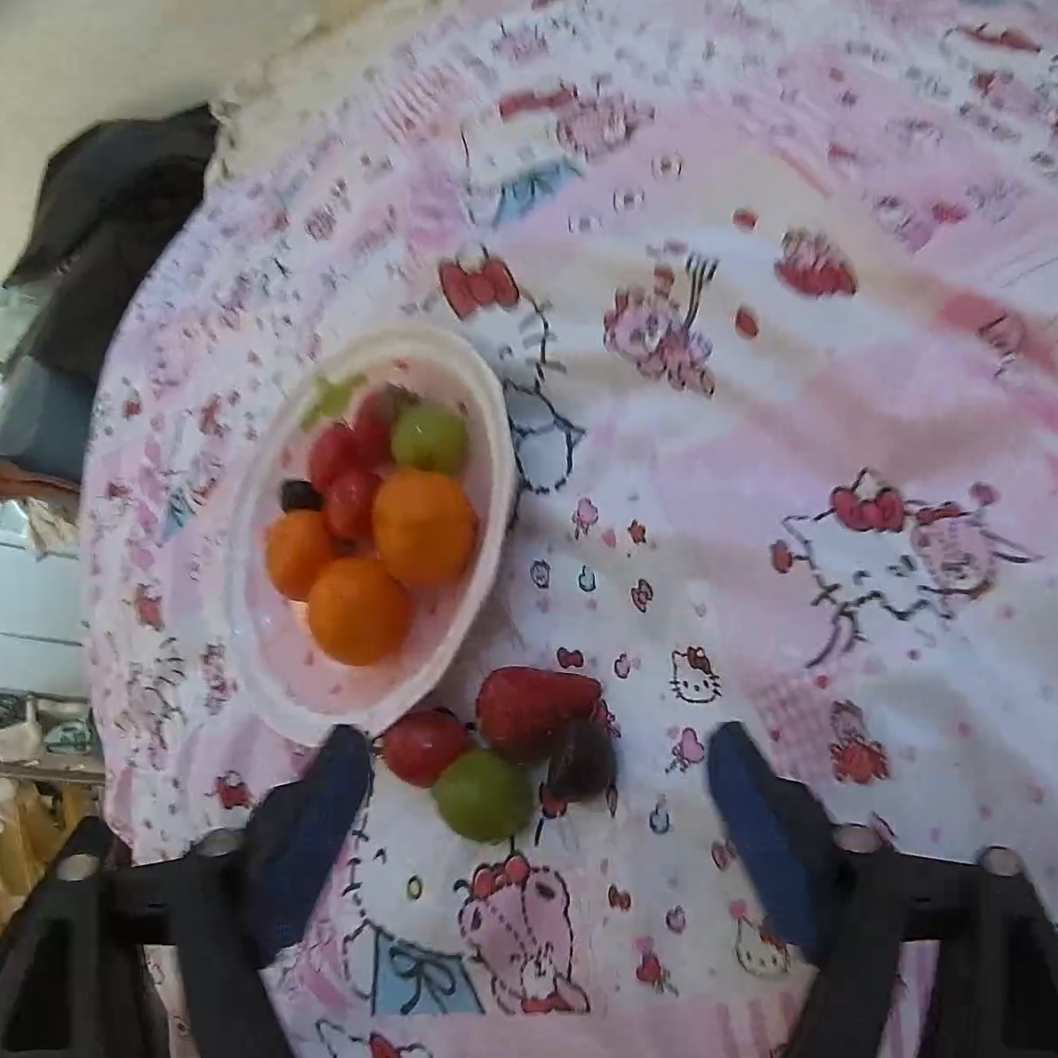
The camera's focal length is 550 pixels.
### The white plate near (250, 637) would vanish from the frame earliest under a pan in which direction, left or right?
Right

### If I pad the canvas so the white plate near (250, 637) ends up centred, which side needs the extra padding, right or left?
Left

